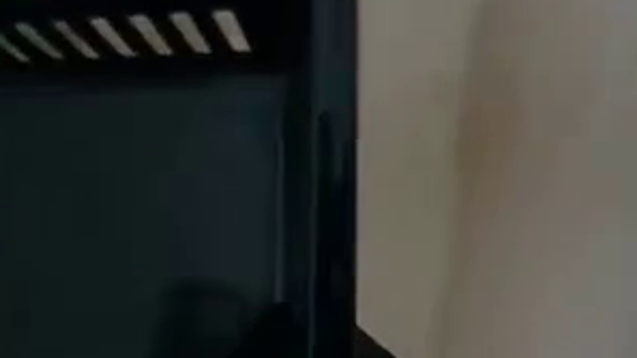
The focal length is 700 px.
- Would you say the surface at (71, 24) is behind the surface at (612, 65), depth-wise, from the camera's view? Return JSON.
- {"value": false}
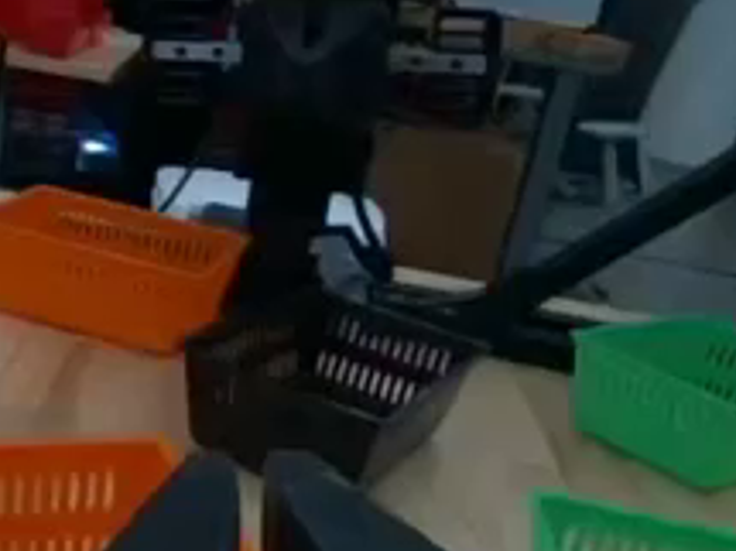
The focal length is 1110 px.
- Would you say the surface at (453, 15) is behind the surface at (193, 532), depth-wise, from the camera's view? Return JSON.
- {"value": true}
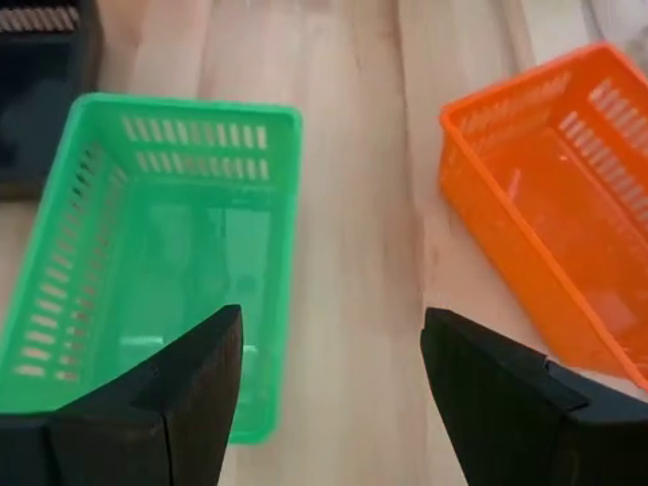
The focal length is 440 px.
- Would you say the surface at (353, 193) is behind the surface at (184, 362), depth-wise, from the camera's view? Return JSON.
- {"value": true}
